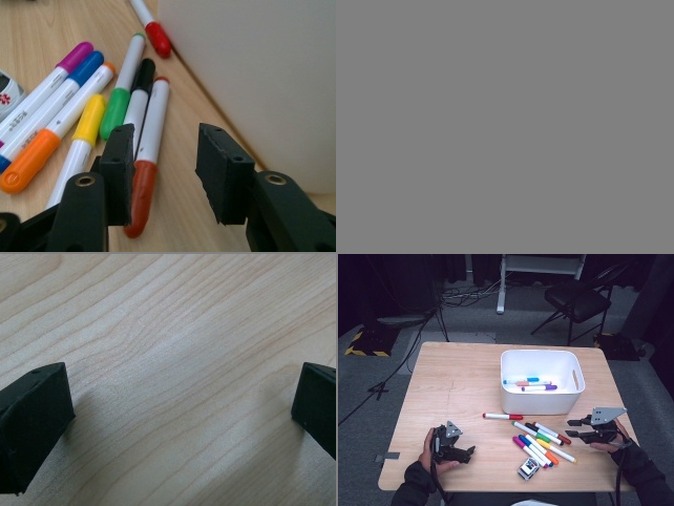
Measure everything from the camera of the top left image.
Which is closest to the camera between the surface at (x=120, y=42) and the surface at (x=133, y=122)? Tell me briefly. That would be the surface at (x=133, y=122).
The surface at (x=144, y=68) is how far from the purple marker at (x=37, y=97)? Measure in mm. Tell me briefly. Approximately 94 mm.
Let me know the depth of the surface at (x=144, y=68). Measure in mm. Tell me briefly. About 208 mm from the camera.
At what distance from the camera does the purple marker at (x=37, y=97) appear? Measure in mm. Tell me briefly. The purple marker at (x=37, y=97) sits about 173 mm away.
